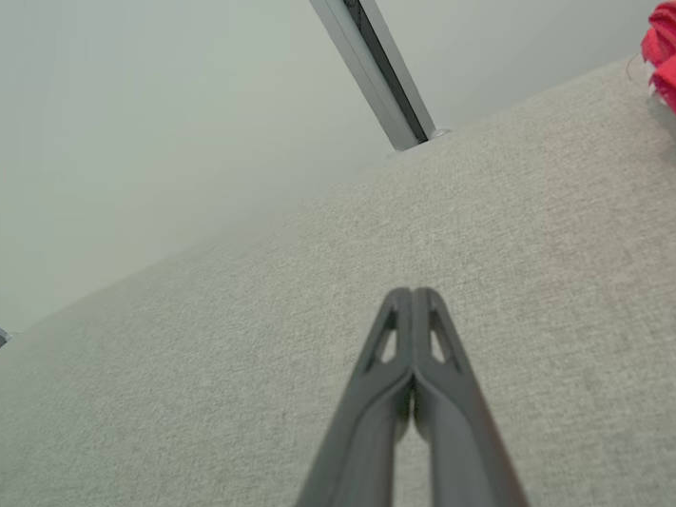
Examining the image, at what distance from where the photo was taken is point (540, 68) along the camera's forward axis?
1.966 feet

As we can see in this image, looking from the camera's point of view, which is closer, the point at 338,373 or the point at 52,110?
the point at 338,373

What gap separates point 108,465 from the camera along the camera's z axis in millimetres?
273

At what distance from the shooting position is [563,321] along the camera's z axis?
17.0 centimetres

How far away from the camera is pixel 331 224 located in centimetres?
35.4

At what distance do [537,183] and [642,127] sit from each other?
0.210 ft

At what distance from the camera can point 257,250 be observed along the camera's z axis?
393mm

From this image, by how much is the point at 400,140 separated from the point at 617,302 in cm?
57.4

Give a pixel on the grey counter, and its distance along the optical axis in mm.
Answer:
(666, 396), 130 mm

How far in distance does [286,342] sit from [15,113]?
0.73m

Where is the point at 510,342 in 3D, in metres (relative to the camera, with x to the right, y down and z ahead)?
(0.068, 0.036, 0.177)

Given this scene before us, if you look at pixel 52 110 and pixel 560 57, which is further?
pixel 52 110

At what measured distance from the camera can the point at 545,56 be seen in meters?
0.59

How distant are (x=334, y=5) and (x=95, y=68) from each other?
1.145 ft

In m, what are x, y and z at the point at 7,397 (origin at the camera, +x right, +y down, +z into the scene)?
(-0.304, 0.134, 0.471)

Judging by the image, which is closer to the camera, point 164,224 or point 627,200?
point 627,200

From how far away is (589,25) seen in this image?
0.56 metres

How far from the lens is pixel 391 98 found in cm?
67.5
